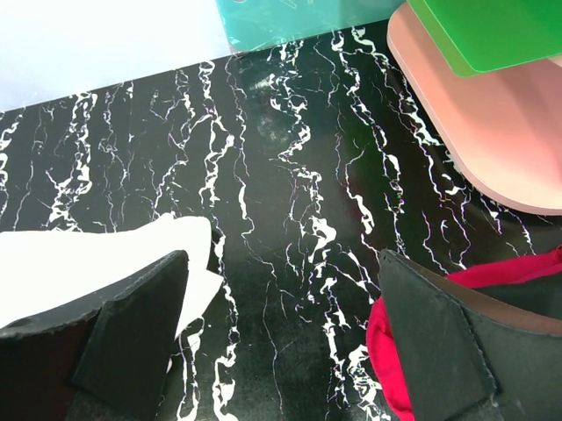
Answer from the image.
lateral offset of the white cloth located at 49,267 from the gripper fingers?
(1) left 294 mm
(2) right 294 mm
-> 1
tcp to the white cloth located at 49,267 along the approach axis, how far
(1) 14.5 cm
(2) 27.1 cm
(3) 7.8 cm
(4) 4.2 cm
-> 1
